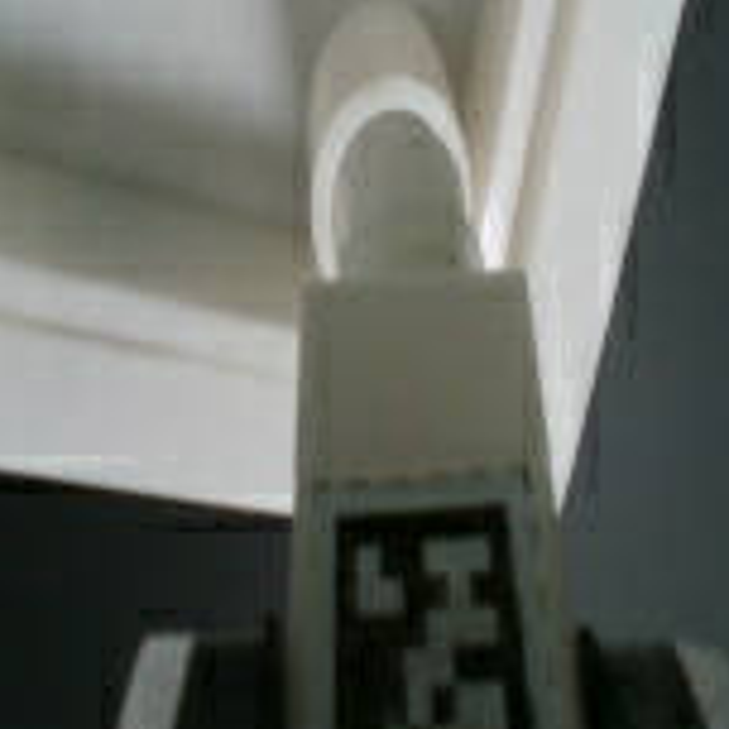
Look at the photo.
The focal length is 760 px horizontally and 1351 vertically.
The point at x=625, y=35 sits 14.8 cm from the camera.
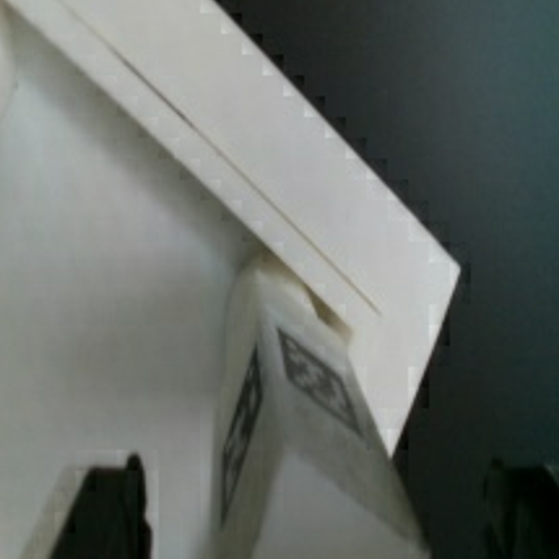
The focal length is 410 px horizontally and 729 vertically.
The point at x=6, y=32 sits 12.8 cm from the camera.
